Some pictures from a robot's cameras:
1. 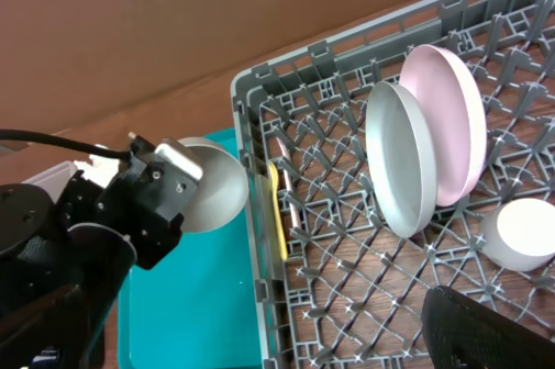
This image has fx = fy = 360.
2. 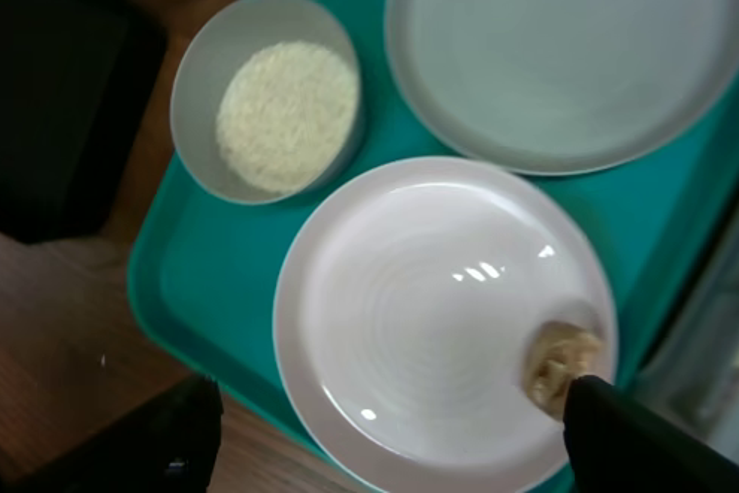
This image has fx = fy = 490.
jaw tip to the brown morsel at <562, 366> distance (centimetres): 17.5
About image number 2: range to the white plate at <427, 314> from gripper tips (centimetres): 18.8
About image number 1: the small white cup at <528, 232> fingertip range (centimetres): 37.1
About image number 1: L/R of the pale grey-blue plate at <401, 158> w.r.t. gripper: right
